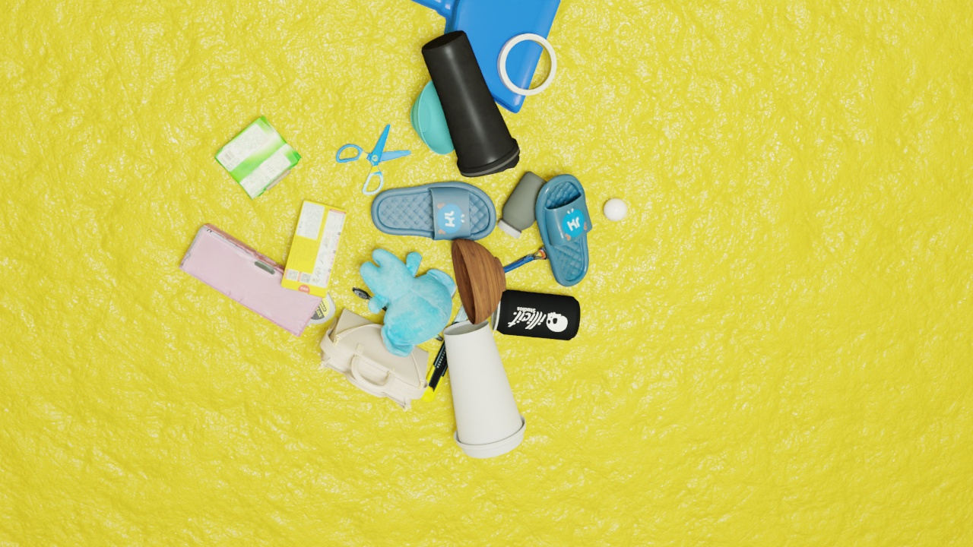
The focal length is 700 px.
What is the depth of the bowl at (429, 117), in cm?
113.1
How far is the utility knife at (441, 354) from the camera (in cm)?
126.6
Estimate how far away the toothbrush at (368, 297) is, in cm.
124.0
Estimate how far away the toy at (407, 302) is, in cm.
118.6
